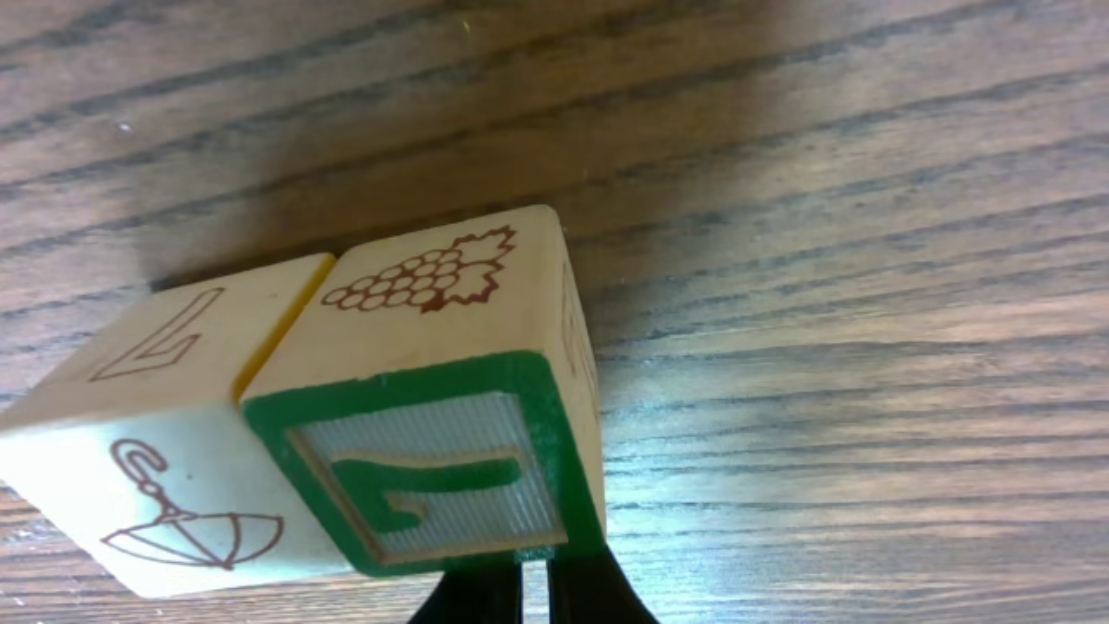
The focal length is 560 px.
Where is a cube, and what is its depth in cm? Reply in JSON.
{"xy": [421, 396], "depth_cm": 5.0}
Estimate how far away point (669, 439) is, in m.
0.09
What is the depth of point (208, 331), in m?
0.06
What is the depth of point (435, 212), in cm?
7.3
